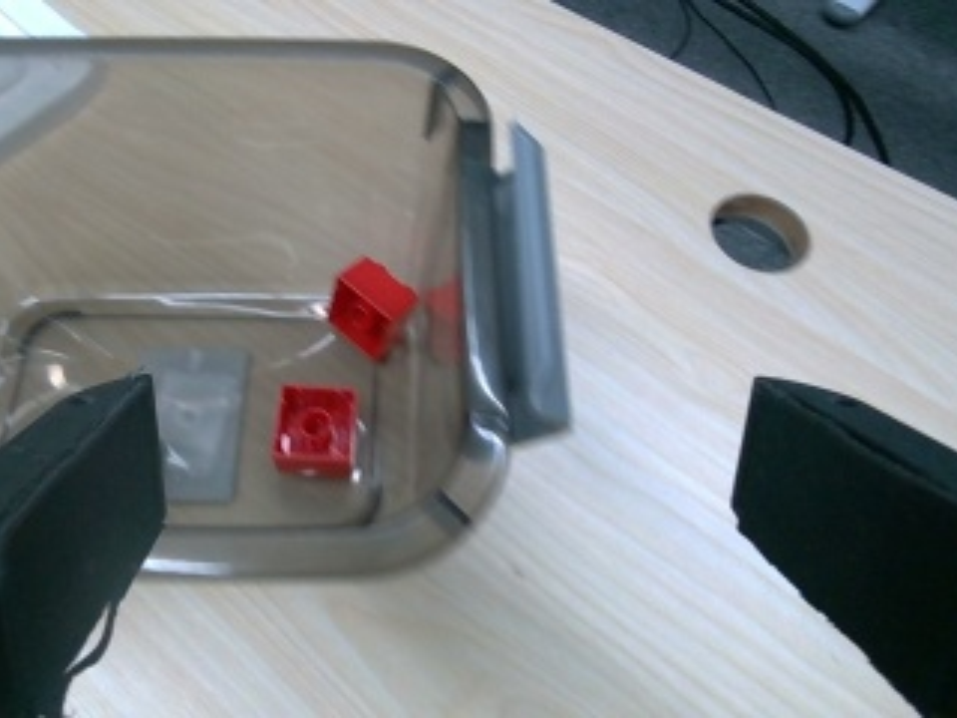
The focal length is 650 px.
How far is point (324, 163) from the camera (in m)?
0.246
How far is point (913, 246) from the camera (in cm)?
33.0
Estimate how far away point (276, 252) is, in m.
0.297
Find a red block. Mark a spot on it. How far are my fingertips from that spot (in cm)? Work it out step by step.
Where the fingertips would meet: at (439, 396), depth ≈ 11.2 cm
Red block: at (315, 426), depth ≈ 27.0 cm
Ahead = object depth - fingertip depth = 27.0 - 11.2 = 15.8 cm
Right of the fingertips ≈ -3.9 cm
Down from the fingertips ≈ 2.2 cm
Straight-line distance = √(ahead² + right² + down²) = √(15.8² + (-3.9)² + 2.2²) = 16.4 cm
